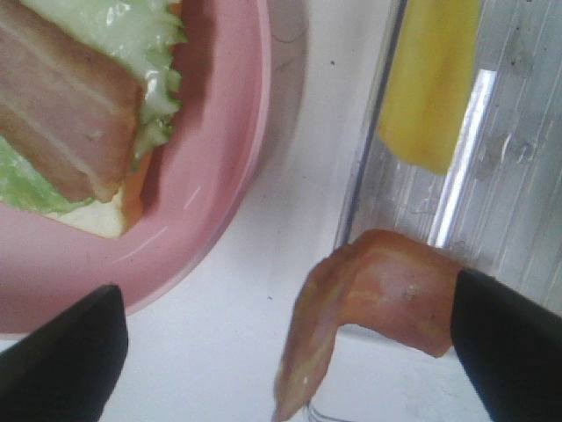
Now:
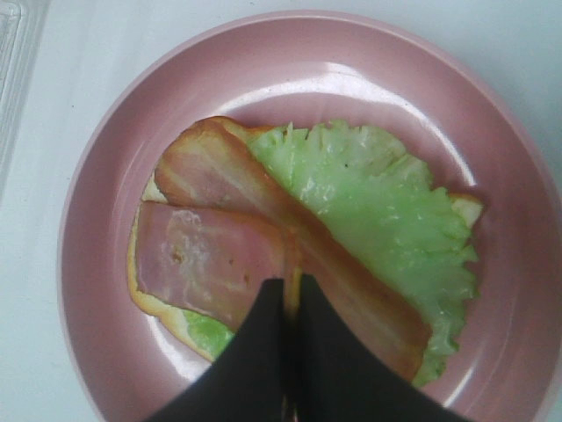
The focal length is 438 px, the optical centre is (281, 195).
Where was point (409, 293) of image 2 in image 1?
[113, 51]
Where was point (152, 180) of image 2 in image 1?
out of view
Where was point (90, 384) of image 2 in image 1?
out of view
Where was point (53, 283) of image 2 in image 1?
out of view
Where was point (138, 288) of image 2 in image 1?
out of view
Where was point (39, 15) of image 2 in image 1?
out of view
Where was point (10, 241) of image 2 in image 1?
out of view
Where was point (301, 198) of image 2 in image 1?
out of view
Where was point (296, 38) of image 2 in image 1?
out of view
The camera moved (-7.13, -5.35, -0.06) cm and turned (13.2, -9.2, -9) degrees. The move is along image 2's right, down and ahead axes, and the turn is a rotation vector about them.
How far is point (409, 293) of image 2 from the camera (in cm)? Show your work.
In image 1: (113, 51)
Lens distortion: small
With the camera's turn undone = (113, 51) rotated by (-13.2, 9.2, 9) degrees = (210, 143)
Shift in x = 210 - 409 = -199 px
Pixels from centre = 210 - 281 = -71 px
Depth = (focal length × move right - pixels from centre × move ahead) / shift = (438 × (-7.13) - (-71) × (-0.06)) / (-199) = (-3122.94 - 4.26) / (-199) = -3127.2 / (-199) = 15.7 cm
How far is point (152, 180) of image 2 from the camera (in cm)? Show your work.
In image 1: out of view, so can't triangulate
Estimated depth ≈ 19.2 cm
